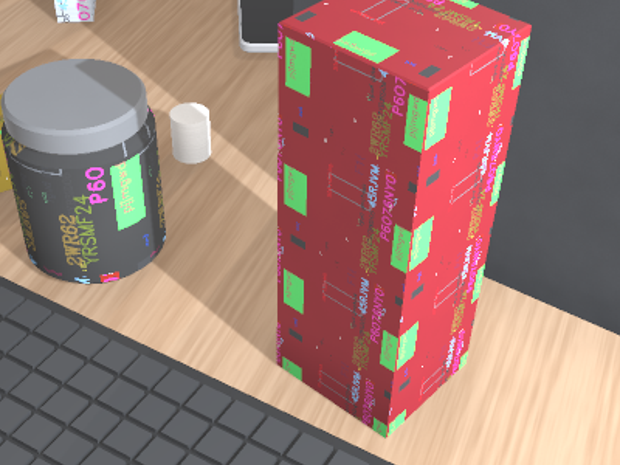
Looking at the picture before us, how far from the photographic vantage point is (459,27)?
0.39m

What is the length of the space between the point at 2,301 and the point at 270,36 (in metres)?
0.34

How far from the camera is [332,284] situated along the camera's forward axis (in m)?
0.44

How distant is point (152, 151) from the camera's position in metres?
0.53

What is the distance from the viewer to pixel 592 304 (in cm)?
53.3

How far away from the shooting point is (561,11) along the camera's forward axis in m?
0.46

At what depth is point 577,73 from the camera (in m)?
0.47

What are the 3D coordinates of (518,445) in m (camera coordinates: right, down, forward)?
(0.102, 0.104, 0.472)

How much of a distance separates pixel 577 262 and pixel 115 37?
1.385 ft

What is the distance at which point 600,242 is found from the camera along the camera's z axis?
50.9 cm

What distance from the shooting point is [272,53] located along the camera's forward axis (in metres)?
0.76

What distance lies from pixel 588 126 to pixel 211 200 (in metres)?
0.24

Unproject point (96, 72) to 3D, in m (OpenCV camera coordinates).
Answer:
(-0.115, -0.086, 0.531)

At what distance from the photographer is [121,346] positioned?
49.4 cm

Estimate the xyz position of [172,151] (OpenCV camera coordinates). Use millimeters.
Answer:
(-91, -54, 653)
